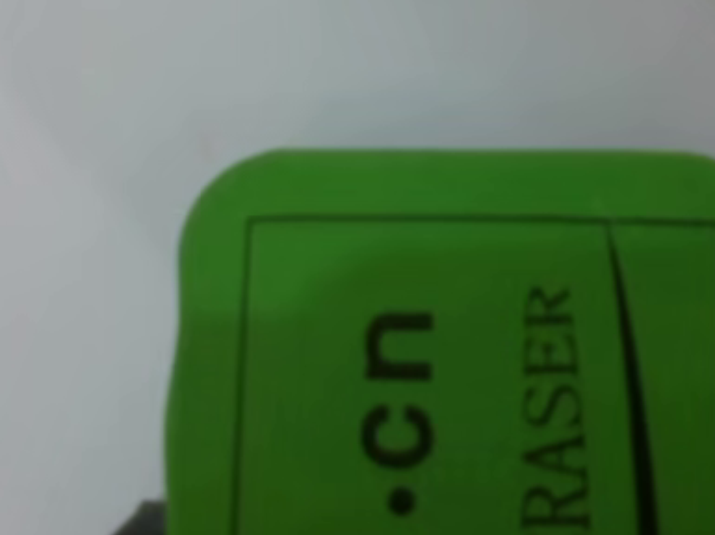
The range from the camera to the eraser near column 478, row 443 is 0.09 m.
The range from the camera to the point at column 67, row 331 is 0.13 m.
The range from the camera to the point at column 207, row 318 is 0.09 m.
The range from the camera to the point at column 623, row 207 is 0.09 m.
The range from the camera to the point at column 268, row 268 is 0.09 m.
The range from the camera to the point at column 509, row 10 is 0.12 m.
